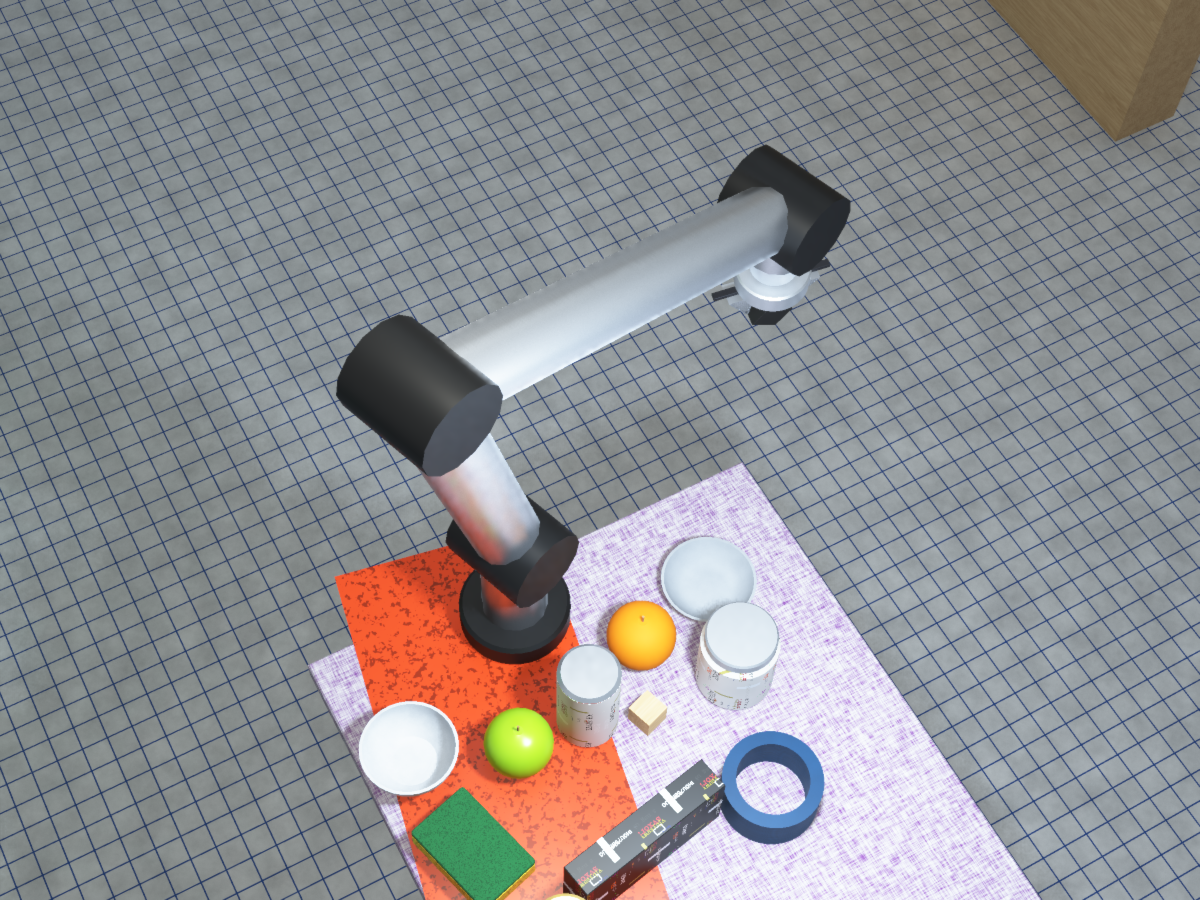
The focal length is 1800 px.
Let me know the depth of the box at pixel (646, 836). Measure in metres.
1.75 m or so.

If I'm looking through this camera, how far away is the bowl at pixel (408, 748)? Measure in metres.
Somewhere near 1.89 m.

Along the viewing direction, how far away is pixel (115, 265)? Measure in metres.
3.27 m or so.

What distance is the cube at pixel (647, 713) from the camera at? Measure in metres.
The camera is 1.89 m from the cube at pixel (647, 713).

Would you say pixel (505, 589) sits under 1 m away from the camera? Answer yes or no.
No.

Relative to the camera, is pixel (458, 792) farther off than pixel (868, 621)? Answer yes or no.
No.

